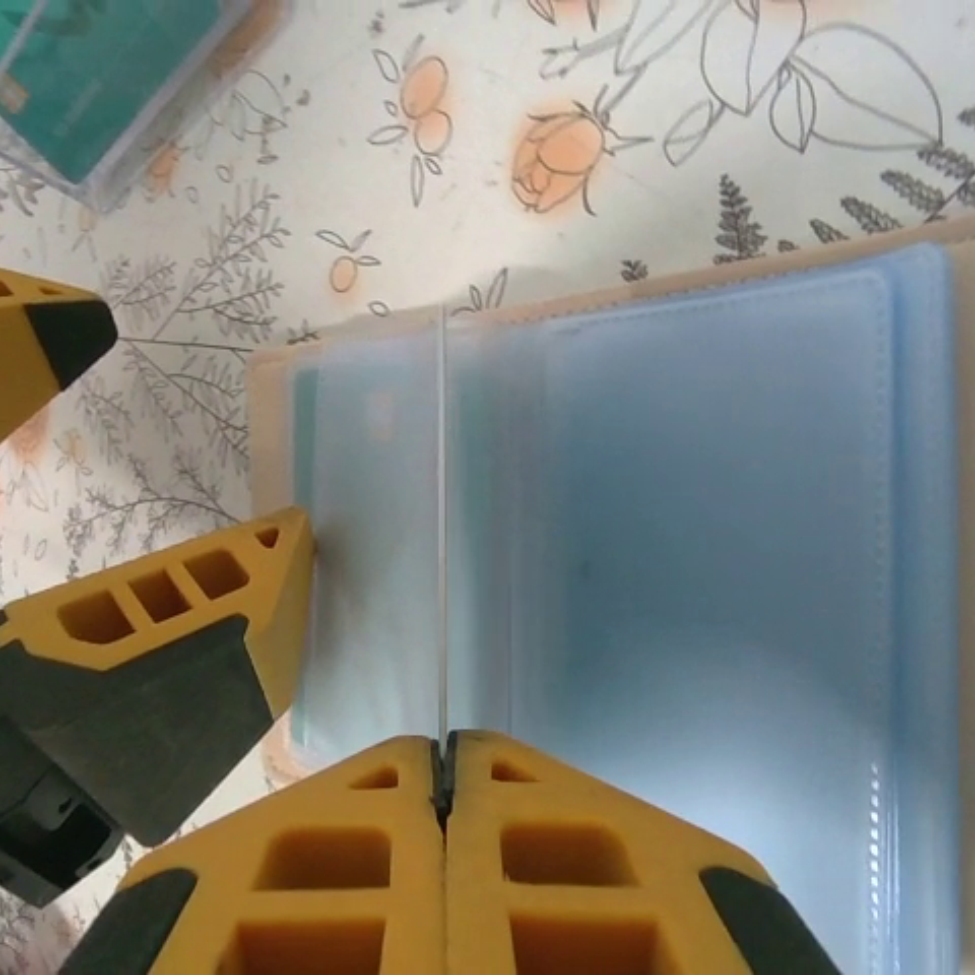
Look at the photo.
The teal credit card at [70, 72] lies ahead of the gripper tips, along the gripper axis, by 0.173 metres.
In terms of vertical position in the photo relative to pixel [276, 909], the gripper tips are further up.
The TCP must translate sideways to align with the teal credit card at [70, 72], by 0.101 metres to the left.
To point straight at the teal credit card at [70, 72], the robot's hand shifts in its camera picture up.
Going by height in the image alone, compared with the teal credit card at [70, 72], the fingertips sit lower.
